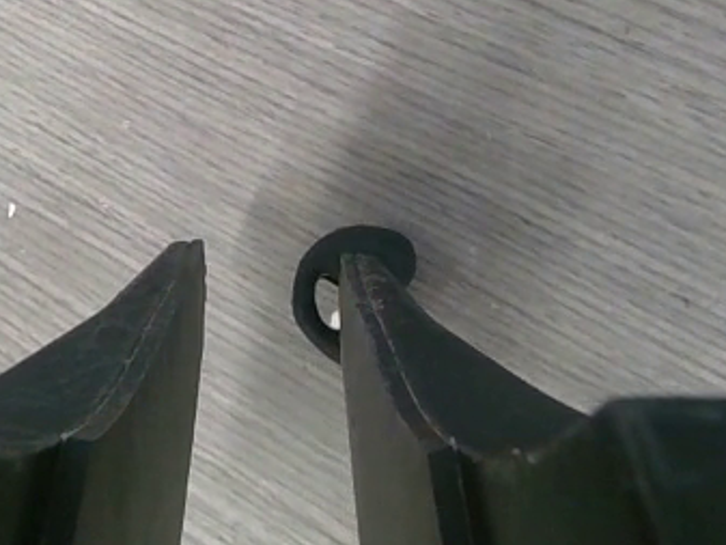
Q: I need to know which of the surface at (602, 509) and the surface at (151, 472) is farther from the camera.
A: The surface at (151, 472).
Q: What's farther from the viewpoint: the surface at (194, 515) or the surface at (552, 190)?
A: The surface at (194, 515).
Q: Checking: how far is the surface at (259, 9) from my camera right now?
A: 0.163 metres.
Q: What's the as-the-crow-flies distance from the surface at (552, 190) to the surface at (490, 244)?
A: 0.015 metres.
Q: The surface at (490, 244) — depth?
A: 0.161 metres.
